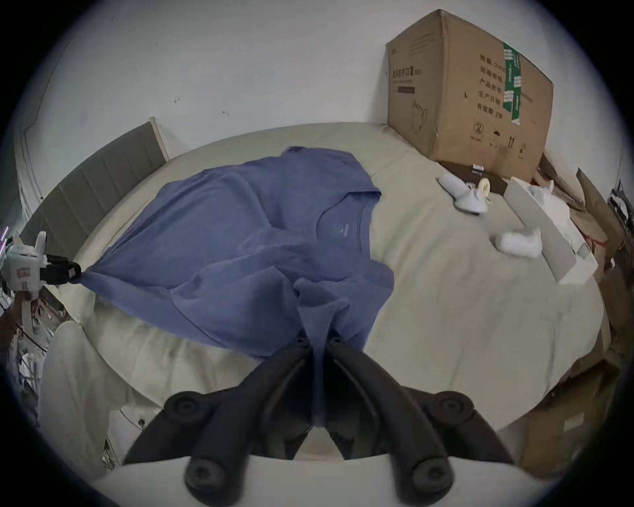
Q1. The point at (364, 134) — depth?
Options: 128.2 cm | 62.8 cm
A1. 62.8 cm

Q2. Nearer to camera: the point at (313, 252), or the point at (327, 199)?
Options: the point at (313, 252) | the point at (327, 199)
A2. the point at (313, 252)

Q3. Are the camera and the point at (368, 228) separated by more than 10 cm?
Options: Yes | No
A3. Yes

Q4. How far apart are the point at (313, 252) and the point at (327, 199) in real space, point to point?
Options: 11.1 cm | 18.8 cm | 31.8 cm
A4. 11.1 cm

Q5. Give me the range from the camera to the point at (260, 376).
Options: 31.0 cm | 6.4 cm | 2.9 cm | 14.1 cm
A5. 6.4 cm

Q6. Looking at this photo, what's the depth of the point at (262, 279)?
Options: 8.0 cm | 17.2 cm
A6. 17.2 cm

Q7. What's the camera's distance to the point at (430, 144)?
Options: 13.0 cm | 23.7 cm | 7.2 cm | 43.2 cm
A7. 43.2 cm

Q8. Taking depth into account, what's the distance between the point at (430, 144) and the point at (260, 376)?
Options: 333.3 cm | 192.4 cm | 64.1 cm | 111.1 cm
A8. 64.1 cm

